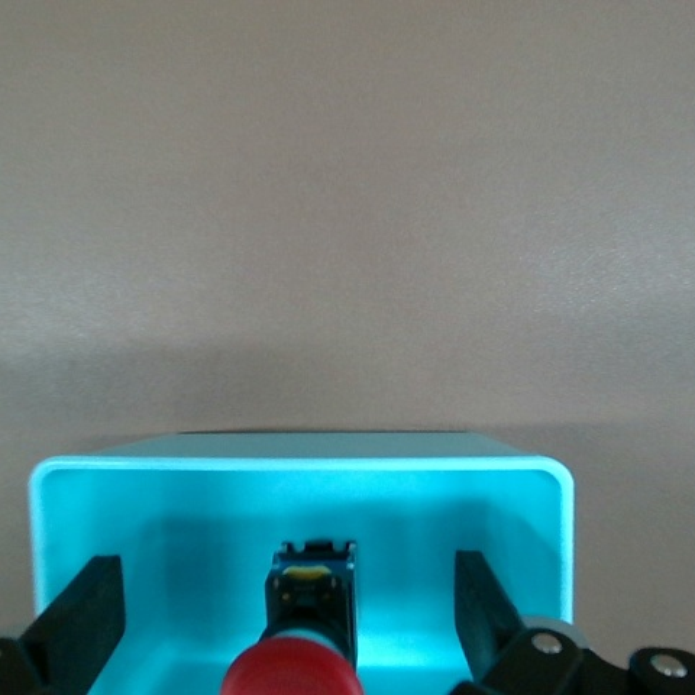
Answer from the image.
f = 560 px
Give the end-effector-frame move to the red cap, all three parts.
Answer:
Left 1 millimeter / down 13 millimeters / back 27 millimeters.
